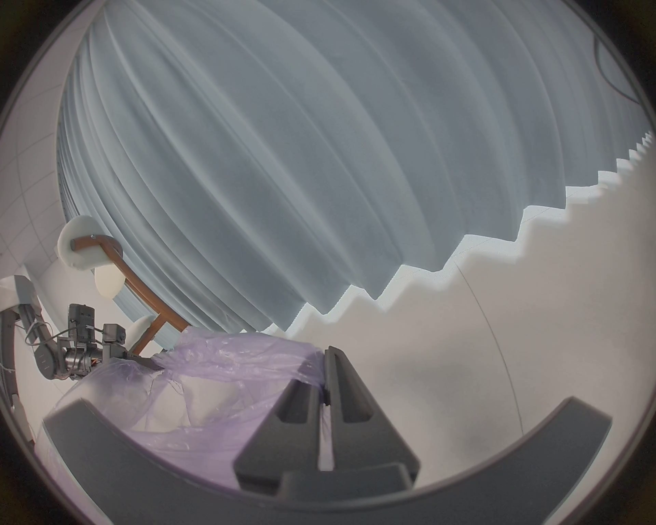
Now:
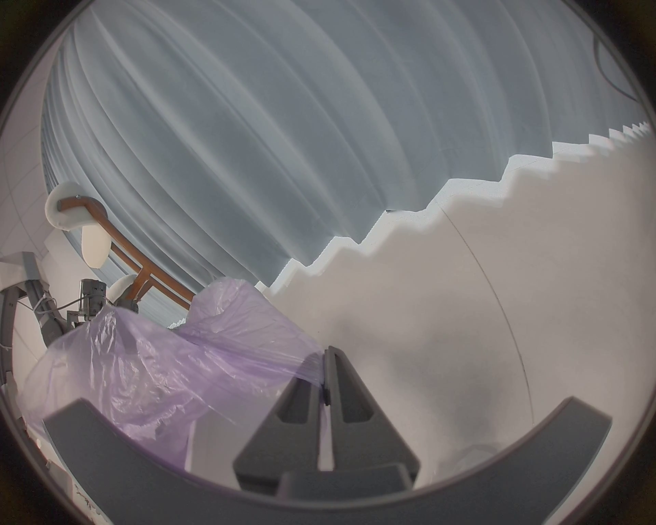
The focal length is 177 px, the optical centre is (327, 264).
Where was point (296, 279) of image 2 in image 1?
[312, 325]
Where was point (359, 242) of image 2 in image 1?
[375, 297]
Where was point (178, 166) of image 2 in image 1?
[195, 211]
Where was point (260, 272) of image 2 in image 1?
[276, 316]
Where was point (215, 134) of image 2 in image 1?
[234, 186]
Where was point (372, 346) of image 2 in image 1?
[390, 406]
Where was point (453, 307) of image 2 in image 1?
[465, 373]
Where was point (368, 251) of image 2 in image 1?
[384, 306]
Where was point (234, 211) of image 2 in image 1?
[251, 258]
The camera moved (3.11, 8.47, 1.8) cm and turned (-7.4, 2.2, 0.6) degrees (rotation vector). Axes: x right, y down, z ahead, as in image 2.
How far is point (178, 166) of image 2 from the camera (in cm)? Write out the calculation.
In image 1: (195, 211)
Lens distortion: too large to triangulate
Estimated depth ≈ 40.3 cm
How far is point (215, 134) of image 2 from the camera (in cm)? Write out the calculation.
In image 1: (234, 186)
Lens distortion: too large to triangulate
Estimated depth ≈ 33.3 cm
